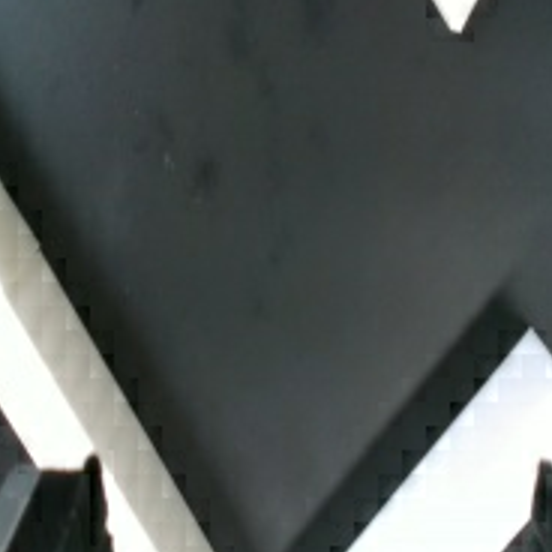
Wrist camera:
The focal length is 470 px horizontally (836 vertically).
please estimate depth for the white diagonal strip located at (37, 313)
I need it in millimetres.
184 millimetres
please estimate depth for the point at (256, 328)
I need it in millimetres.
208 millimetres
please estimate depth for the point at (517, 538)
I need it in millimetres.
229 millimetres
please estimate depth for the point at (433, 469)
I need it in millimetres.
213 millimetres
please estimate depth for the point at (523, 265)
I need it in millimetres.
204 millimetres
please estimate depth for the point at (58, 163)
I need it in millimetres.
194 millimetres
